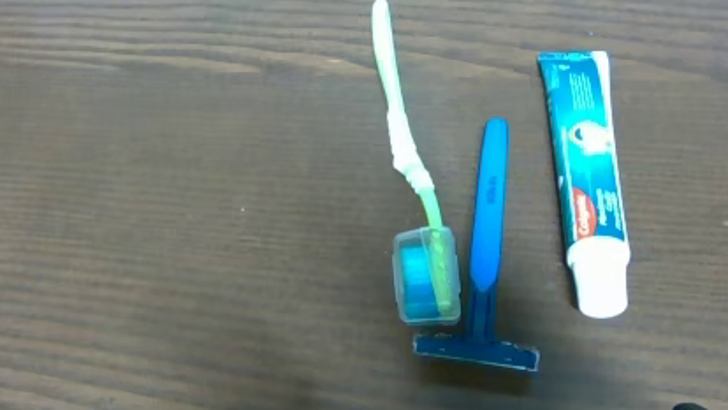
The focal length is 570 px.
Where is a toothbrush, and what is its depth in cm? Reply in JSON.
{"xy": [405, 157], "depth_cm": 25.1}
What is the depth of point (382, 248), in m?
0.229
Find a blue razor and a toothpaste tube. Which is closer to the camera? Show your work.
Blue razor: at (472, 347), depth ≈ 19.5 cm
Toothpaste tube: at (574, 69), depth ≈ 25.6 cm
Depths: 19.5 < 25.6
Closer: blue razor
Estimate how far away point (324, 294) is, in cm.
21.9
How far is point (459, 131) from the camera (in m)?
0.261
